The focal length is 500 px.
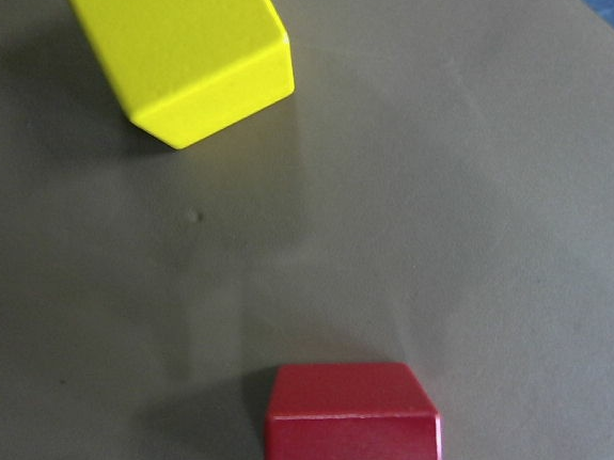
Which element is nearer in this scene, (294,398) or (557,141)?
(294,398)

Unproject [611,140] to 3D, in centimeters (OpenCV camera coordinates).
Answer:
(11.4, -3.4, 18.4)

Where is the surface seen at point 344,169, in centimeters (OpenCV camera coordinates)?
(1.4, -2.3, 18.4)

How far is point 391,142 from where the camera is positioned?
18.4cm

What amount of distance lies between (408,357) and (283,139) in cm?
9.3

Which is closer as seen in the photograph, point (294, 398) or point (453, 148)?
point (294, 398)

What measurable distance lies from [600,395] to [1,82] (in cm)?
25.1

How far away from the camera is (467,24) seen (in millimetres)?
184

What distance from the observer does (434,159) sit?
0.604 ft

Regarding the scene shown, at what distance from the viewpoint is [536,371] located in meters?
0.184

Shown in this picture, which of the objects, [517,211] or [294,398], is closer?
[294,398]

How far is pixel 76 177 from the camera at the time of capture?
0.606 ft

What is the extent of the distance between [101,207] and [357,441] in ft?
0.398

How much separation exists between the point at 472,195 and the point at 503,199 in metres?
0.012

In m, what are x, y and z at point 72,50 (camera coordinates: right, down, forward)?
(-0.086, -0.066, 0.185)

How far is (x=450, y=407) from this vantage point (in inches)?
7.24

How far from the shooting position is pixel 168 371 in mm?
184

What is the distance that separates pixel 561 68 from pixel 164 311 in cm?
17.3

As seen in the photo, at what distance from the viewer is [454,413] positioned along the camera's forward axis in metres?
0.184

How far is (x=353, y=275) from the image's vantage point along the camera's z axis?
0.604 feet

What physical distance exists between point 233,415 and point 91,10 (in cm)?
14.1
